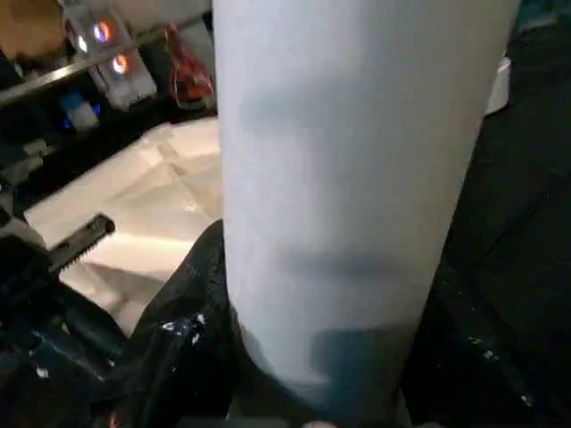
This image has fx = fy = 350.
I'm trying to tell which is farther from the camera, the point at [223, 342] or the point at [355, 171]. -> the point at [223, 342]
Say the depth of the leg at [357, 178]. -> 5 cm
Work out how far the point at [349, 382] is from the camera's viewpoint. -> 7 cm
What distance separates the point at [274, 245] from the camera? -> 6 cm
In this picture, how far from the camera is the point at [178, 332]? -> 6 cm
